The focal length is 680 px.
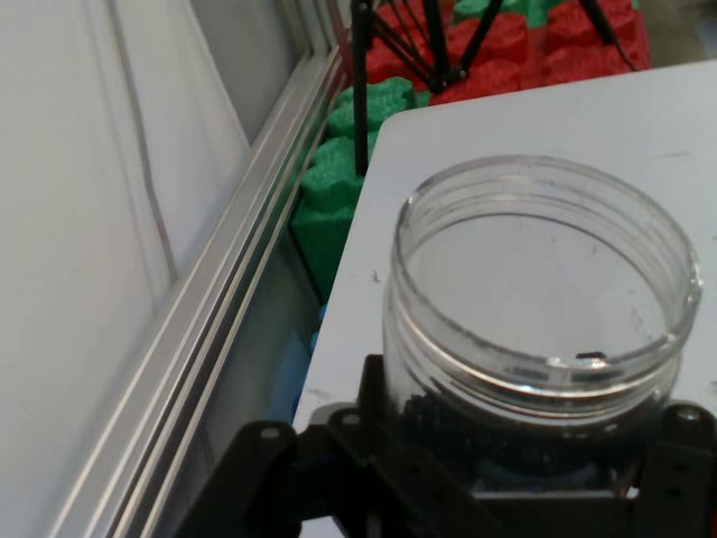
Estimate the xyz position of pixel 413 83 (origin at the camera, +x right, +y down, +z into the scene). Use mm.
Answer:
(81, -271, 989)

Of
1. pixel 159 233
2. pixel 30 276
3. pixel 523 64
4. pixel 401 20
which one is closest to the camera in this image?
pixel 30 276

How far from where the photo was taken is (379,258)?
1.998ft

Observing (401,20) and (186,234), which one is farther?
(401,20)

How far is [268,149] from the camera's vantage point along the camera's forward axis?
85.4 centimetres

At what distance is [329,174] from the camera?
0.845 metres

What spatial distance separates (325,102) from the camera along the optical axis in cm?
98.5

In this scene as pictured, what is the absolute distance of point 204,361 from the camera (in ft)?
1.988

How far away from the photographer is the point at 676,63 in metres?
1.705

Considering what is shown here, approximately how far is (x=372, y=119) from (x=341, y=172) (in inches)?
4.95

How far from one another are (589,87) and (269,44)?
472 mm

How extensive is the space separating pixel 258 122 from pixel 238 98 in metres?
0.054

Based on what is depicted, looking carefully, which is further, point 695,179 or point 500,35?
point 500,35

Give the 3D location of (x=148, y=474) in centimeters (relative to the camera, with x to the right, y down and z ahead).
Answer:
(-16.0, 15.7, 52.2)

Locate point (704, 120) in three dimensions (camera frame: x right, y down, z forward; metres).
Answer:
(0.316, -0.136, 0.627)

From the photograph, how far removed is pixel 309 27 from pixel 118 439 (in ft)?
2.380

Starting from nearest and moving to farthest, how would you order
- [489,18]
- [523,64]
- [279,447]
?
[279,447], [489,18], [523,64]

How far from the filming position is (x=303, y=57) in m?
1.061

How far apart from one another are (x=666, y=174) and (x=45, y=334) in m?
0.535

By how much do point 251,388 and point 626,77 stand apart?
0.557m

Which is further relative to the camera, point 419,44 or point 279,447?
point 419,44

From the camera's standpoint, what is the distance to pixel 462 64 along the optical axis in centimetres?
90.9

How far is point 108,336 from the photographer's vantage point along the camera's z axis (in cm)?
62.1
